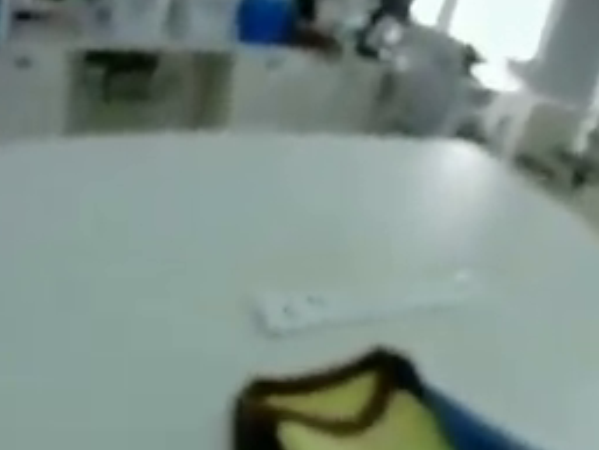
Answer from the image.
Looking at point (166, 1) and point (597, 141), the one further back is point (597, 141).
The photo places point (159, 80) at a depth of four hundred fifty-four centimetres.
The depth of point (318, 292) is fifty-four centimetres.
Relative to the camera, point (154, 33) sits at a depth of two hundred eight centimetres.
